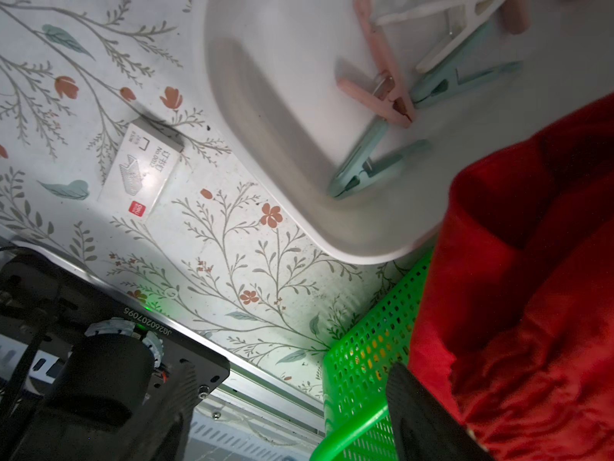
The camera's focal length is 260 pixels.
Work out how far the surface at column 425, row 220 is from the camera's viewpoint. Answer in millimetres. 164 millimetres from the camera.
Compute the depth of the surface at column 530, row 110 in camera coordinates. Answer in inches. It's roughly 6.6 inches from the lens.
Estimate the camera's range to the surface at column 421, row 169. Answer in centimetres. Depth: 19.5 centimetres.
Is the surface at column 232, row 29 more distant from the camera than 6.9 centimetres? Yes
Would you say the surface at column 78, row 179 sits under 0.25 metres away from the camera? Yes
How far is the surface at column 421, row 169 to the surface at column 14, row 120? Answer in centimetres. About 26.0 centimetres.
